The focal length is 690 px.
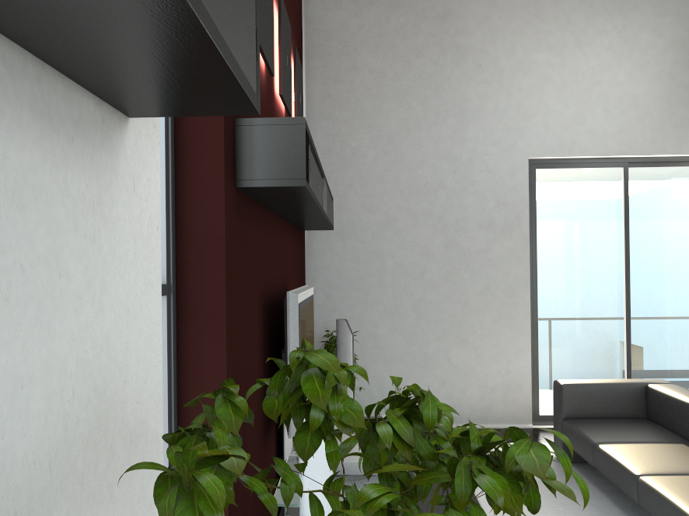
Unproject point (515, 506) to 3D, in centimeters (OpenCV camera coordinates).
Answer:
(24, 35, 97)

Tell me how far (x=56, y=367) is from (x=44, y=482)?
190 millimetres

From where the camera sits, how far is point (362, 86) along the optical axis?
6.99 m

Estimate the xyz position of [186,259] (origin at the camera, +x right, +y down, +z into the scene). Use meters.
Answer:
(-0.63, 0.00, 2.73)

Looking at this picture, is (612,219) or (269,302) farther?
(612,219)

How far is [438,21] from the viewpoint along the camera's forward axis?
698cm

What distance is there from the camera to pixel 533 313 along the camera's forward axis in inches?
277

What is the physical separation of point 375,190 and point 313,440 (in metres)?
5.92

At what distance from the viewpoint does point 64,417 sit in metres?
1.21

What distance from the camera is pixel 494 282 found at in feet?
22.8

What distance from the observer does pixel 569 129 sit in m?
6.95

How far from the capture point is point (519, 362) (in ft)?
22.7

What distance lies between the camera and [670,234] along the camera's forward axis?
704 centimetres

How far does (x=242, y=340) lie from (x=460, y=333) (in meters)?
4.19

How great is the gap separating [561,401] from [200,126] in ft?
13.3

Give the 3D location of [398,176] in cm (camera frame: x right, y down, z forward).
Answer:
(54, -82, 697)

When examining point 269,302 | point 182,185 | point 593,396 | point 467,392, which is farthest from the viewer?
point 467,392

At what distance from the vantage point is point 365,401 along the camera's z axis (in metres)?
6.95

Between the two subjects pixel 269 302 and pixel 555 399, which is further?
pixel 555 399

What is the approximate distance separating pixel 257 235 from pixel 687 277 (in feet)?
17.1

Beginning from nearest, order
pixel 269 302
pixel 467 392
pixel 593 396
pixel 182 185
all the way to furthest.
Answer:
pixel 182 185, pixel 269 302, pixel 593 396, pixel 467 392

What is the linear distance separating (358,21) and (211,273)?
4971mm

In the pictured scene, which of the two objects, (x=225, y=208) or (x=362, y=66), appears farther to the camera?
(x=362, y=66)
